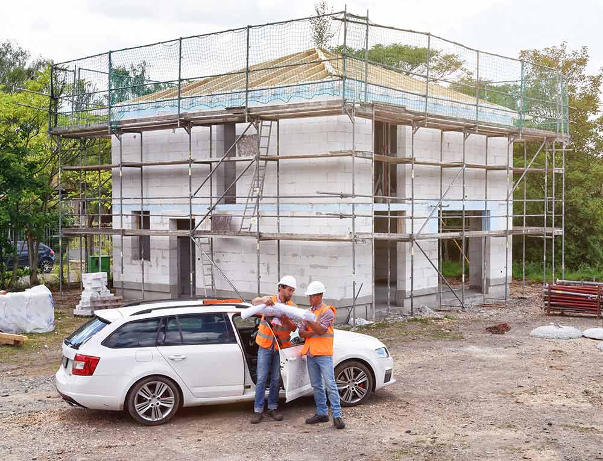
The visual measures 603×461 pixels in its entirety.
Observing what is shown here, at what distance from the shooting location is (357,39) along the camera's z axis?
15781mm

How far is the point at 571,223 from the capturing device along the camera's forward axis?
2683cm

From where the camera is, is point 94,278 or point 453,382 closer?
point 453,382

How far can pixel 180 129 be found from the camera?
18.8 meters

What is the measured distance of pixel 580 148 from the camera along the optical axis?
27453 millimetres

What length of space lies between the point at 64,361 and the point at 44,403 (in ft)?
4.68

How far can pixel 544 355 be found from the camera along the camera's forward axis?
498 inches

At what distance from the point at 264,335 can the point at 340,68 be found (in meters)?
10.8

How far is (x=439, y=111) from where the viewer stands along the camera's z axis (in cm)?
1850

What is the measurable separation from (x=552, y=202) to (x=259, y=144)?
12003 mm

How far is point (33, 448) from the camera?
7.62 m

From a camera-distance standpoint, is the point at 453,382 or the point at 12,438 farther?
the point at 453,382

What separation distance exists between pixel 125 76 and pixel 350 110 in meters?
7.32

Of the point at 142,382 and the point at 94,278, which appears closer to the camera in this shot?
the point at 142,382

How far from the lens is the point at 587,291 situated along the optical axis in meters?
17.1

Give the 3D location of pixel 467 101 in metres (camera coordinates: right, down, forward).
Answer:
(4.65, -3.62, 20.55)

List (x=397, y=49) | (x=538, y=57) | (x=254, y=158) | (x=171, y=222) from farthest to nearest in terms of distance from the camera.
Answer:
(x=397, y=49)
(x=538, y=57)
(x=171, y=222)
(x=254, y=158)

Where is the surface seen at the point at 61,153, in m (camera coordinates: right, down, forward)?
(-7.67, -2.44, 23.36)

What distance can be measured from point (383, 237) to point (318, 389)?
8.48 metres

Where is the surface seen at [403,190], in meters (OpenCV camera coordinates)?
(2.51, -0.99, 17.97)

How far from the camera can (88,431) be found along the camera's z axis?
8.16m

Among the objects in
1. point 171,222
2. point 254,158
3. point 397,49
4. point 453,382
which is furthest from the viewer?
point 397,49

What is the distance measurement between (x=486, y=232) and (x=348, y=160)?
5365mm
